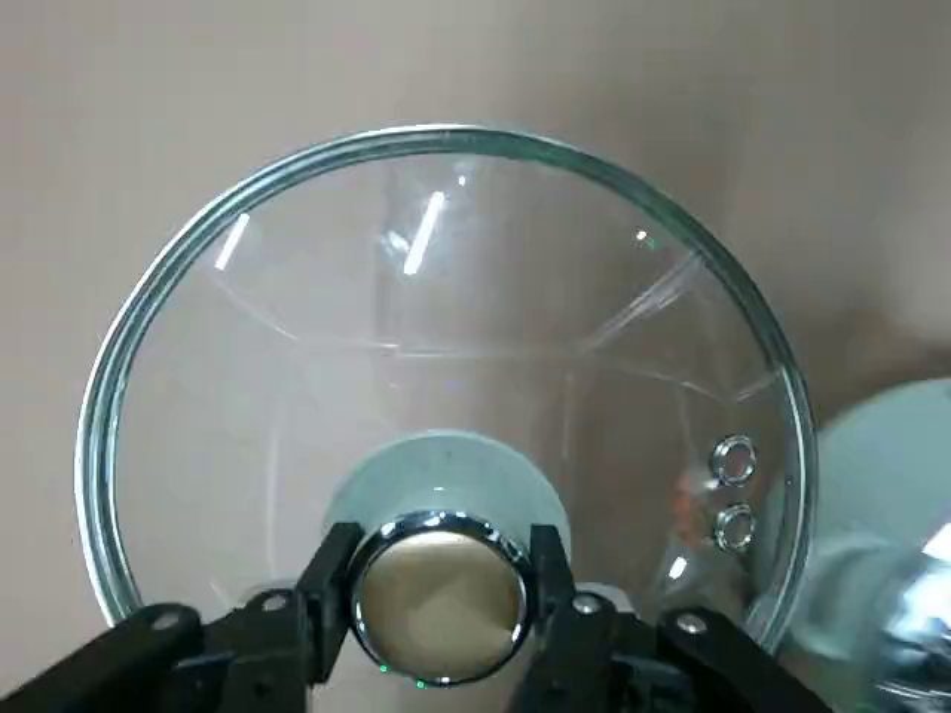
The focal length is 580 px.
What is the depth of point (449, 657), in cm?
13.0
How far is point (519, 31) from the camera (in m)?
0.353
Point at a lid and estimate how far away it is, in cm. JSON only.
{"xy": [394, 285], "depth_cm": 36.7}
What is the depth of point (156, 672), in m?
0.094
